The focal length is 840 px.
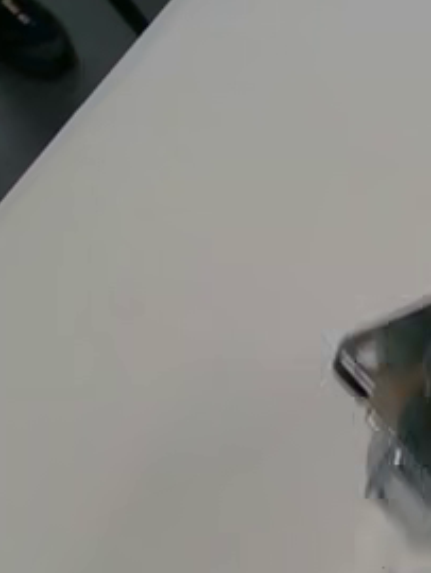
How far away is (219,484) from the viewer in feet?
1.192

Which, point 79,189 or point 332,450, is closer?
point 332,450

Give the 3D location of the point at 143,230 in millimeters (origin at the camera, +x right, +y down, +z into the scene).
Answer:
(-35, -27, 430)

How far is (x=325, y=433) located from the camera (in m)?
0.371

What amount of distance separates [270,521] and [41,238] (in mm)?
183

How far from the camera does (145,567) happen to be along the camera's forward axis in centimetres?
34.9

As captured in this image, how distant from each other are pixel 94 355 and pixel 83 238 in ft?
0.212

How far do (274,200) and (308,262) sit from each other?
0.130ft

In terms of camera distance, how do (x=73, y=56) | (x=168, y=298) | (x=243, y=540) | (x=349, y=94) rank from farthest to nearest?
(x=73, y=56) > (x=349, y=94) > (x=168, y=298) > (x=243, y=540)

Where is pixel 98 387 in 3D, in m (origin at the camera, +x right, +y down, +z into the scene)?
(-0.053, 0.047, 0.390)

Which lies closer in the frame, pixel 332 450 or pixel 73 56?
pixel 332 450

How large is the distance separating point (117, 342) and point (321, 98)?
176mm

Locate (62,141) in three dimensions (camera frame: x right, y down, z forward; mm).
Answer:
(-79, -75, 462)

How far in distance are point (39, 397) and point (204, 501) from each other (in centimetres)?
9.2

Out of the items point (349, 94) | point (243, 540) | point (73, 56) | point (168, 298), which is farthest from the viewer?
point (73, 56)

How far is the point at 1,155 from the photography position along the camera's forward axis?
126.8 centimetres

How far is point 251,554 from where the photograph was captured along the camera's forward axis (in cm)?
34.7

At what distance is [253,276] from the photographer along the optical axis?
41.3cm

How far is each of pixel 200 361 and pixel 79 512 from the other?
3.44 inches

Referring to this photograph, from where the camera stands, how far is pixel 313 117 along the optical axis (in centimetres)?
45.6

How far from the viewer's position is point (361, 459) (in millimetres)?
363

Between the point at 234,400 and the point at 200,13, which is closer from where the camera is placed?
the point at 234,400

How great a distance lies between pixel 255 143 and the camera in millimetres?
451
